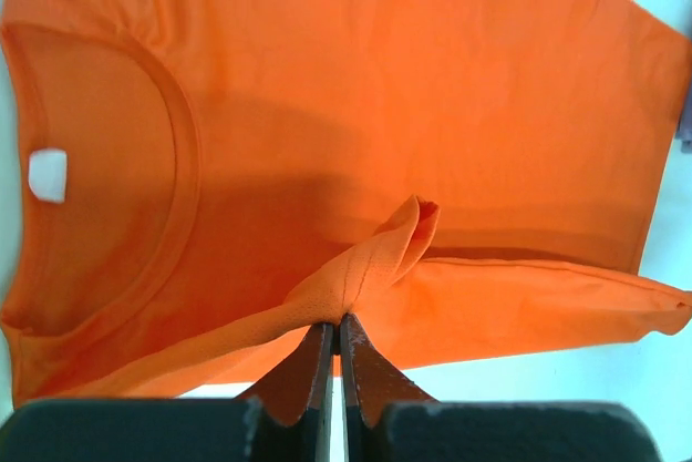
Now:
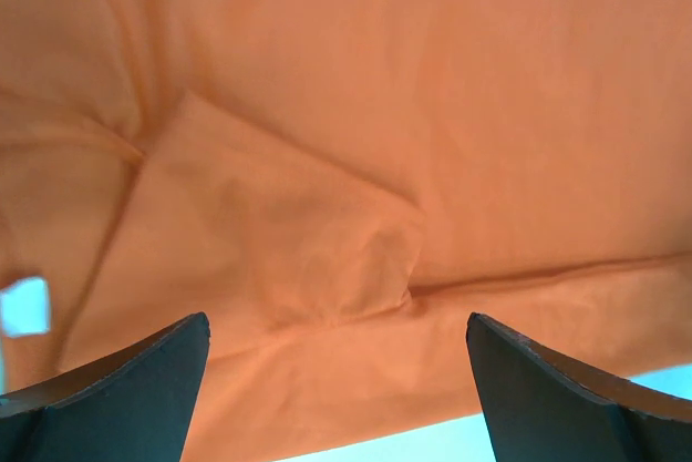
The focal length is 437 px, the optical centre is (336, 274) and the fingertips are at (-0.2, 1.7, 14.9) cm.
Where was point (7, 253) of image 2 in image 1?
[41, 128]
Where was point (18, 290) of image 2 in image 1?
[44, 156]
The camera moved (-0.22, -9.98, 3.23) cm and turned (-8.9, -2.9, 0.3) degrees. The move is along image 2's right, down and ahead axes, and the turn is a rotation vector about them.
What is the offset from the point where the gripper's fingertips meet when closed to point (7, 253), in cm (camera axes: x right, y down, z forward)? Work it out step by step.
In image 1: (41, 128)
Lens distortion: small
Corrected for the turn = (41, 128) rotated by (8.9, 2.9, -0.3) degrees = (53, 56)
Parallax in y = 56 - 253 = -197 px
Pixels from centre = 56 - 274 = -218 px
Depth = (focal length * move down - pixels from centre * move ahead) / parallax = (437 * (-9.98) - (-218) * 3.23) / (-197) = (-4361.26 - (-704.14)) / (-197) = -3657.12 / (-197) = 18.6 cm
Right of the camera = (x - centre x) * depth / focal length = (7 - 336) * 18.6 / 437 = -14.0 cm
Down from the camera = (y - centre y) * depth / focal length = (253 - 274) * 18.6 / 437 = -0.9 cm
Offset = (right, down, depth) - fingertips = (-14.0, -0.9, 18.6) - (-0.2, 1.7, 14.9) = (-13.8, -2.6, 3.7) cm
Between the fingers? no
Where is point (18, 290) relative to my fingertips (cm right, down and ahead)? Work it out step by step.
In image 1: (44, 156)
Lens distortion: small
Corrected for the turn = (44, 156) rotated by (8.9, 2.9, -0.3) degrees = (59, 86)
Parallax in y = 86 - 290 = -204 px
Pixels from centre = 86 - 274 = -188 px
Depth = (focal length * move down - pixels from centre * move ahead) / parallax = (437 * (-9.98) - (-188) * 3.23) / (-204) = (-4361.26 - (-607.24)) / (-204) = -3754.02 / (-204) = 18.4 cm
Right of the camera = (x - centre x) * depth / focal length = (18 - 336) * 18.4 / 437 = -13.4 cm
Down from the camera = (y - centre y) * depth / focal length = (290 - 274) * 18.4 / 437 = 0.7 cm
Offset = (right, down, depth) - fingertips = (-13.4, 0.7, 18.4) - (-0.2, 1.7, 14.9) = (-13.2, -1.0, 3.5) cm
Between the fingers? no
